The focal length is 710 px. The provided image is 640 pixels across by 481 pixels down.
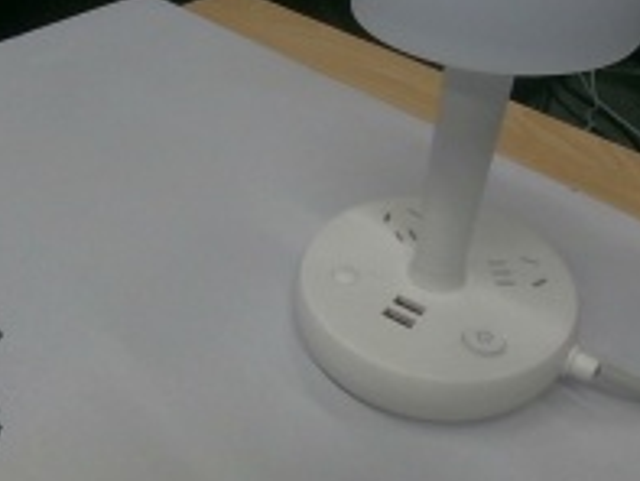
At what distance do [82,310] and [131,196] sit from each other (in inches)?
3.50

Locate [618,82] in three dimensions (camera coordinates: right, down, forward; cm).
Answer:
(79.6, -42.0, 198.8)

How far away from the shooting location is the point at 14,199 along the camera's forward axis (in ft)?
1.23

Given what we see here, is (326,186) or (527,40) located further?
(326,186)

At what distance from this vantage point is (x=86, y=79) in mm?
485

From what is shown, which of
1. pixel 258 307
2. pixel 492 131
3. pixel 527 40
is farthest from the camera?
pixel 258 307

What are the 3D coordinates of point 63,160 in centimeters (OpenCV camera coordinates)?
(-15.1, -4.7, 40.7)

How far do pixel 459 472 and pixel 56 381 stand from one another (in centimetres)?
16.5

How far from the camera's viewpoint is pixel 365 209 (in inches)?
13.22

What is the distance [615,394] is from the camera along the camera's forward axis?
296 mm

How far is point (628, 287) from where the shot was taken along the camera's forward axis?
348 millimetres

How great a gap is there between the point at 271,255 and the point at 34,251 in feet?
0.39

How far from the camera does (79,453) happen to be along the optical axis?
0.847 ft

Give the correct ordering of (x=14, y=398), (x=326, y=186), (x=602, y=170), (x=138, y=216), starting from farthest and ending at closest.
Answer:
(x=602, y=170), (x=326, y=186), (x=138, y=216), (x=14, y=398)

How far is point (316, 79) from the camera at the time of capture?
19.60 inches

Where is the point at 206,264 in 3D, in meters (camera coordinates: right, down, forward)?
(-0.056, 0.012, 0.344)

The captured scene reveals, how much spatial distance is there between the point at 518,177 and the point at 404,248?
133mm

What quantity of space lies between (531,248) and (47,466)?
0.22 meters

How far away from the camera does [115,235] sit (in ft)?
1.18

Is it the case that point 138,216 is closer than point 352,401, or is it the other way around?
point 352,401

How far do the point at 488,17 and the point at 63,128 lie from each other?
315 mm

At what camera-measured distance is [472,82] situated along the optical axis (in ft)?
0.78

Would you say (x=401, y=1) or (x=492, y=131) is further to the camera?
(x=492, y=131)
